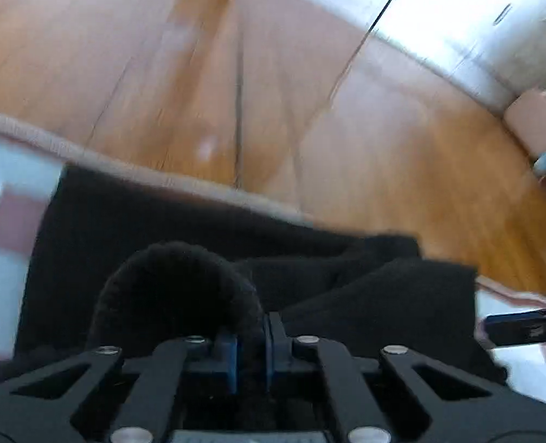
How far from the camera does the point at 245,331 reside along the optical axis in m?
0.12

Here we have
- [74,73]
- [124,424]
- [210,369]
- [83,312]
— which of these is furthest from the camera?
[74,73]

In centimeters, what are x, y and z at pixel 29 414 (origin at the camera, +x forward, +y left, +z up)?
(6.1, 4.7, -3.7)

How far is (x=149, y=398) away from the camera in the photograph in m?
0.07

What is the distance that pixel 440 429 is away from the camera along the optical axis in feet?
0.20

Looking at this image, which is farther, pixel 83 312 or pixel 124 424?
pixel 83 312

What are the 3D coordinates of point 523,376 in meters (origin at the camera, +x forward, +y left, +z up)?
(0.391, -0.305, -0.179)

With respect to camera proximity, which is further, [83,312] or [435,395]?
[83,312]

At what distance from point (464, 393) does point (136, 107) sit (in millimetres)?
416

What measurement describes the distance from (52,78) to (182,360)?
41.2 centimetres

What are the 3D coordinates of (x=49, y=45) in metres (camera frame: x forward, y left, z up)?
(0.422, 0.279, 0.231)

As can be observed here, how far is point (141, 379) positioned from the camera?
0.08m

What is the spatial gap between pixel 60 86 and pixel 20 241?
22.7 centimetres

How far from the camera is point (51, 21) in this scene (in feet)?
1.53

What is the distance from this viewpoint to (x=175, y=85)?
475mm

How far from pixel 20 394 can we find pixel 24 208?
0.22 metres

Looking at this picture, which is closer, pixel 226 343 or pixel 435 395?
pixel 435 395

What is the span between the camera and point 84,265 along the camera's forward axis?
20.5 cm

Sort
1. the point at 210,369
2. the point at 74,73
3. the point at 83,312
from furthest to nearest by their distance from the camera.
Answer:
1. the point at 74,73
2. the point at 83,312
3. the point at 210,369

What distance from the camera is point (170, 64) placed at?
1.669 feet

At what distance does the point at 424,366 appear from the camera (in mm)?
85

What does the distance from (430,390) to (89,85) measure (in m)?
0.44

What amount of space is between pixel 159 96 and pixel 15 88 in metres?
0.17
